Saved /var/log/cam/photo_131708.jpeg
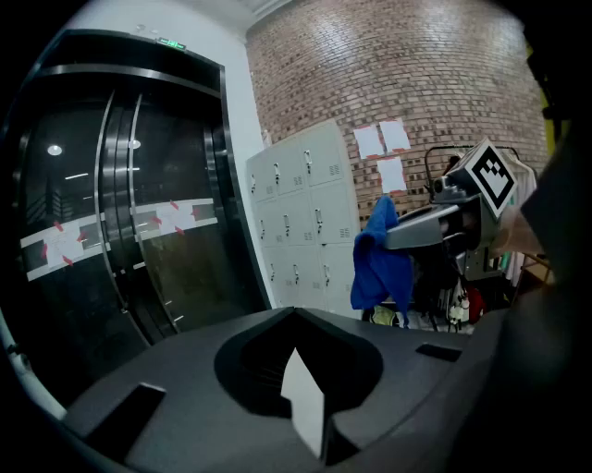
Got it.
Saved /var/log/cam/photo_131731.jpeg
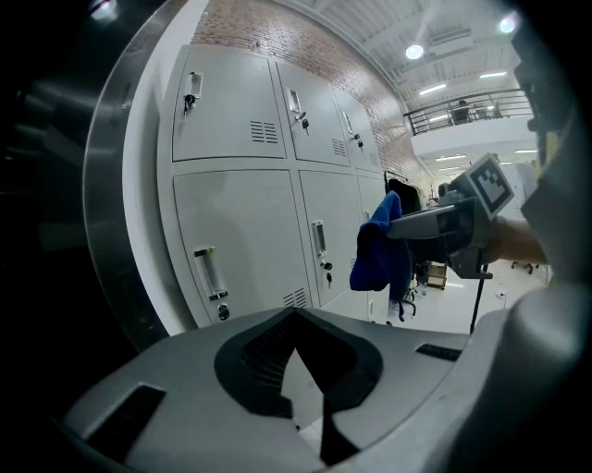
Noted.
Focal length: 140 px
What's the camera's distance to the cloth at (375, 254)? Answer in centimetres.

about 16.9 cm

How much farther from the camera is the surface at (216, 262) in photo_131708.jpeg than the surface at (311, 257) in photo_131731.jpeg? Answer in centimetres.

79.8 cm

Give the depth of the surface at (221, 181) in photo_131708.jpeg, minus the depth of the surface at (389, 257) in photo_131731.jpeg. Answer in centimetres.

105.8 cm

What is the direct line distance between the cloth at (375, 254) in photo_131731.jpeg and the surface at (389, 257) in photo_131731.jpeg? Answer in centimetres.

about 2.3 cm

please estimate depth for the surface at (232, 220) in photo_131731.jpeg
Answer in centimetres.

about 27.0 cm

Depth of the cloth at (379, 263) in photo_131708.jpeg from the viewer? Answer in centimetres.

about 16.5 cm

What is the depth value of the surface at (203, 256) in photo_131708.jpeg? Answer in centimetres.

about 109.2 cm

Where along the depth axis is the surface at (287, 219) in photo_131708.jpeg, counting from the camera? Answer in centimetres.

about 117.2 cm

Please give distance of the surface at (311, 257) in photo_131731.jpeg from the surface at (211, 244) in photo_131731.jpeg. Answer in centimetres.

about 25.2 cm

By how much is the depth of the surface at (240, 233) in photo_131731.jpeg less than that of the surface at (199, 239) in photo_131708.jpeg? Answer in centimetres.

79.3 cm

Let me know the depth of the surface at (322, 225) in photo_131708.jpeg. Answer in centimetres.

about 103.1 cm

